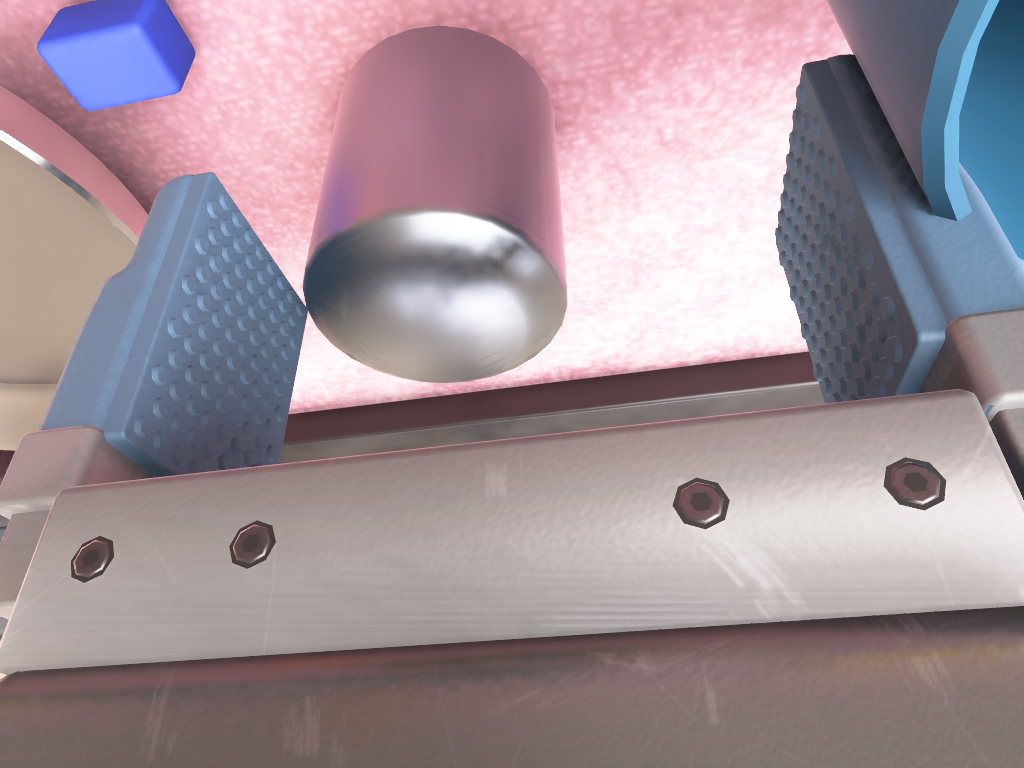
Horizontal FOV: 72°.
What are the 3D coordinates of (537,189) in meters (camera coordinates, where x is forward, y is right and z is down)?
(0.140, 0.005, -0.038)

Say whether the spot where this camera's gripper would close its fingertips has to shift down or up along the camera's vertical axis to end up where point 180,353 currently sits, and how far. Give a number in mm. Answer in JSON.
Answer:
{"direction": "down", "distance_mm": 27}

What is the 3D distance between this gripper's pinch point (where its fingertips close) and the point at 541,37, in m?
0.055

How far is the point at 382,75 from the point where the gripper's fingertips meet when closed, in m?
0.048

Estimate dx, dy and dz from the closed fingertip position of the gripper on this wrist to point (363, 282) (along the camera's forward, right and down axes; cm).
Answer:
(0.3, -2.7, 1.3)

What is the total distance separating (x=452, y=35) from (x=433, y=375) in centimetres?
7.4

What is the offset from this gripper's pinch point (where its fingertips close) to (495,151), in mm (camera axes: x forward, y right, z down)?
(9, -3, -13)

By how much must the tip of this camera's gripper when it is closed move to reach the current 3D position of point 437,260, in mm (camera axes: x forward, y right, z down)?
(-1, -13, 10)

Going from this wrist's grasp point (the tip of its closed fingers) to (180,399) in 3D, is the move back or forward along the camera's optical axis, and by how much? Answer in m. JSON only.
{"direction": "back", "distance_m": 0.025}

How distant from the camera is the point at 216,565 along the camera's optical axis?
0.227ft

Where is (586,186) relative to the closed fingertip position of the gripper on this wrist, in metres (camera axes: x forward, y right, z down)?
(0.065, 0.020, -0.022)

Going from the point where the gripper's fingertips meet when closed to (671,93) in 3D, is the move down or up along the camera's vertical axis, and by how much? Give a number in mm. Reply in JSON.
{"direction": "up", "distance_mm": 38}

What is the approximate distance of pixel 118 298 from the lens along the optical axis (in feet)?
0.343

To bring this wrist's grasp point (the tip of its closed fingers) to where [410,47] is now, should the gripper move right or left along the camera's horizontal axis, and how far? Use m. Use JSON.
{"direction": "left", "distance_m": 0.022}

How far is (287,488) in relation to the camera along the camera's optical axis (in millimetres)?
72

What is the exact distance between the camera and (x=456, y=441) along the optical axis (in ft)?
0.914

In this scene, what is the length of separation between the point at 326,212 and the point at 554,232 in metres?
0.044

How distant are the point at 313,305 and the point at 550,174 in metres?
0.056

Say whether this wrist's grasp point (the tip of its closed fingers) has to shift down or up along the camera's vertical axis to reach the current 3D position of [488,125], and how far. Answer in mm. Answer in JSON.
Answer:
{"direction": "up", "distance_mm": 19}

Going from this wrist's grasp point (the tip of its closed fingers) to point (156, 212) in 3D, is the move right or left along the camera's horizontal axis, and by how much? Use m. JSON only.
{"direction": "left", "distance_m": 0.058}
